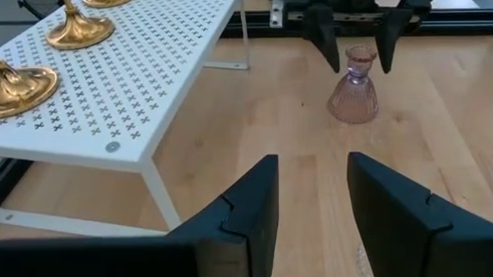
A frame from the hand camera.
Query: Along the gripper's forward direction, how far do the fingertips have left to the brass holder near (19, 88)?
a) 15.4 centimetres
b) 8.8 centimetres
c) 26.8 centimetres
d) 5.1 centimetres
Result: a
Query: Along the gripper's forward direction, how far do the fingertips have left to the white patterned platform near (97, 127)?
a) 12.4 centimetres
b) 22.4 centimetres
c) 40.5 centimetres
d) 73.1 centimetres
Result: a
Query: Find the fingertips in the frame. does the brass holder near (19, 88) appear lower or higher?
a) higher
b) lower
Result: a
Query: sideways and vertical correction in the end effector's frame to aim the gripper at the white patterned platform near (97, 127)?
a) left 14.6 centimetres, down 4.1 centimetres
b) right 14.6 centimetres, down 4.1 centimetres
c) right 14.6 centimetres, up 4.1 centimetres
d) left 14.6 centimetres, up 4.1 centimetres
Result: a
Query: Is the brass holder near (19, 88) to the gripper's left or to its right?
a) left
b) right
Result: a
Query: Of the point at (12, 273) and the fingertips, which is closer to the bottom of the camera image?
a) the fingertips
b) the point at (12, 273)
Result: b
